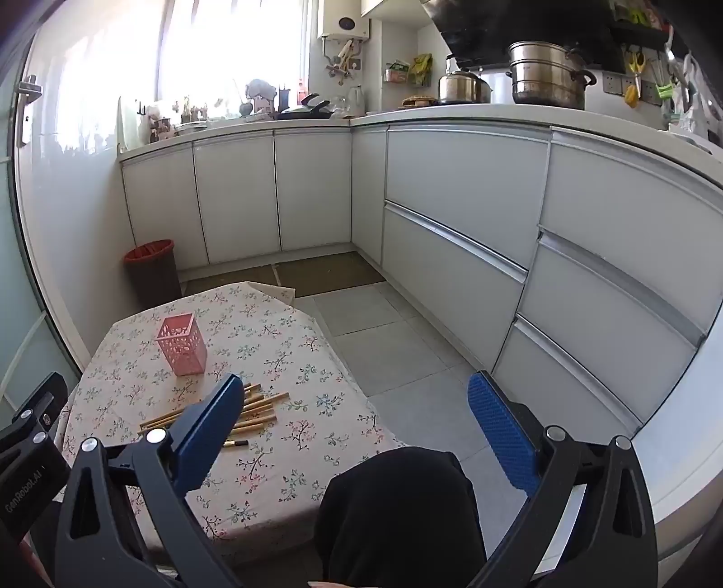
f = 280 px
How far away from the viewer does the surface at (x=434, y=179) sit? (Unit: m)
0.787 m
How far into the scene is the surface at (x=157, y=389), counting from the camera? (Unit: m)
0.426 m
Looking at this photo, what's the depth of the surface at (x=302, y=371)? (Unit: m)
0.501 m
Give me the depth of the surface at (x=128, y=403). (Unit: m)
0.381 m
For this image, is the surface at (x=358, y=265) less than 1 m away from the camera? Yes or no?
No
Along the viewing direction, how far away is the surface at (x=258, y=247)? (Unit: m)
1.398 m
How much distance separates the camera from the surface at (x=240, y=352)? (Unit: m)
0.539 m
